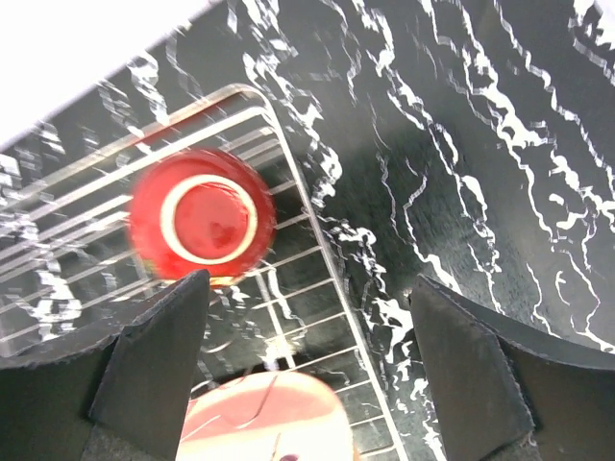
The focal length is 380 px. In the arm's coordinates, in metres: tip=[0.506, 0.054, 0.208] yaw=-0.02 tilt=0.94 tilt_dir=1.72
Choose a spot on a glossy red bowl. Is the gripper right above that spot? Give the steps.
Glossy red bowl: at (202, 208)
Spot straight below the gripper: (359, 265)
Error right in the image ≈ -0.090 m
Error up in the image ≈ 0.042 m
Image right, in the arm's axes = (cos(yaw), sin(yaw)) = (cos(-0.02), sin(-0.02)) = (1.000, -0.020)
Image up, in the arm's axes = (-sin(yaw), cos(yaw)) = (0.020, 1.000)
Move = error right · image right + error up · image up = -0.090 · (1.000, -0.020) + 0.042 · (0.020, 1.000) = (-0.089, 0.044) m
New position = tip + move = (0.506, 0.054) + (-0.089, 0.044) = (0.417, 0.098) m
Distance to move = √((-0.089)² + 0.044²) = 0.099 m
Lined up (within 0.02 m)? 0.099 ≥ 0.02, so no
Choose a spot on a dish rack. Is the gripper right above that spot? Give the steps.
Dish rack: at (286, 317)
Spot straight below the gripper: (359, 265)
Error right in the image ≈ -0.069 m
Error up in the image ≈ -0.048 m
Image right, in the arm's axes = (cos(yaw), sin(yaw)) = (cos(-0.02), sin(-0.02)) = (1.000, -0.020)
Image up, in the arm's axes = (-sin(yaw), cos(yaw)) = (0.020, 1.000)
Move = error right · image right + error up · image up = -0.069 · (1.000, -0.020) + (-0.048) · (0.020, 1.000) = (-0.070, -0.047) m
New position = tip + move = (0.506, 0.054) + (-0.070, -0.047) = (0.436, 0.007) m
Distance to move = √((-0.070)² + (-0.047)²) = 0.084 m
Lined up (within 0.02 m)? 0.084 ≥ 0.02, so no
